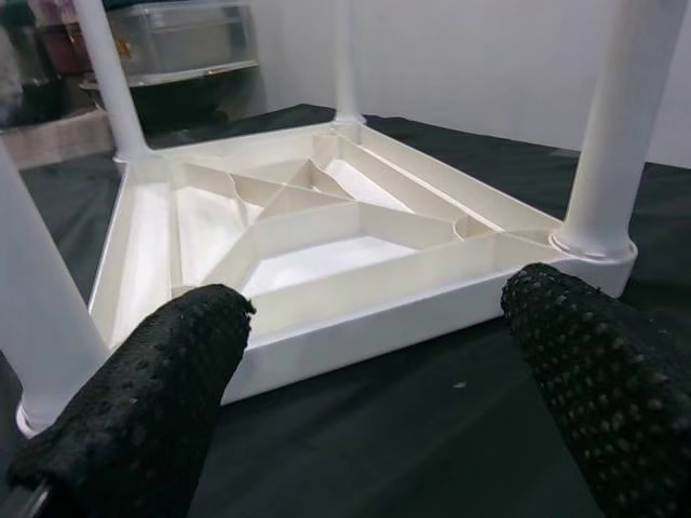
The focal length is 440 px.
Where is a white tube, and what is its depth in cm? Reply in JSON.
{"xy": [603, 151], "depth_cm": 26.6}
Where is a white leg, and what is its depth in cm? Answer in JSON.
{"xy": [131, 142], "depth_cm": 56.8}
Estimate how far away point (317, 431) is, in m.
0.229
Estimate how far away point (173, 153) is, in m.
0.598
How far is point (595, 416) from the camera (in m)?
0.070
